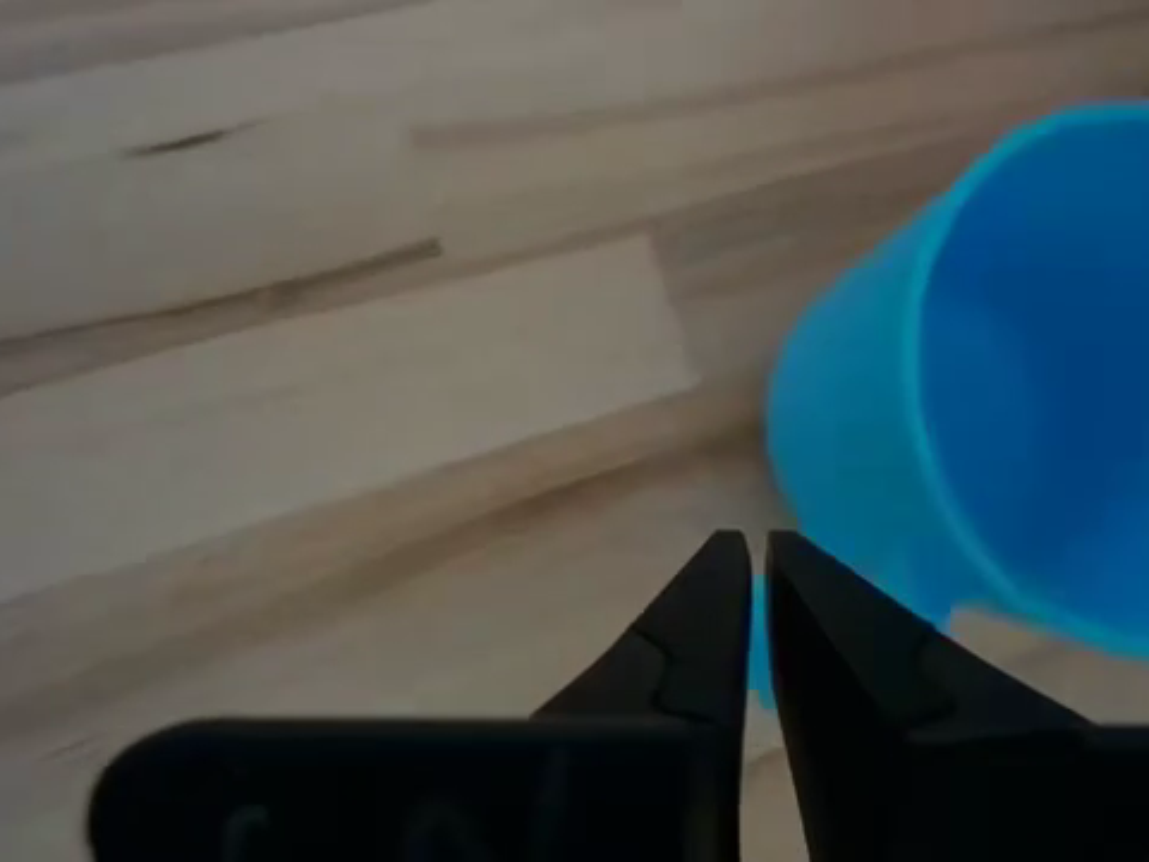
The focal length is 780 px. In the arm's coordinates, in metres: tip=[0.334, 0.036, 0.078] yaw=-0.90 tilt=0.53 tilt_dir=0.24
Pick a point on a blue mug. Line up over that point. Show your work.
Blue mug: at (1083, 384)
Where the gripper would land: (642, 557)
Gap right in the picture ≈ 0.101 m
Gap up in the picture ≈ 0.042 m
Picture right, in the arm's axes = (cos(yaw), sin(yaw)) = (cos(-0.90), sin(-0.90)) = (0.622, -0.783)
Picture up, in the arm's axes = (-sin(yaw), cos(yaw)) = (0.783, 0.622)
Move = gap right · picture right + gap up · picture up = 0.101 · (0.622, -0.783) + 0.042 · (0.783, 0.622) = (0.096, -0.053) m
New position = tip + move = (0.334, 0.036) + (0.096, -0.053) = (0.430, -0.017) m
Length of the move = √(0.096² + (-0.053)²) = 0.110 m
Lined up before moving (within 0.02 m)? 0.110 ≥ 0.02, so no
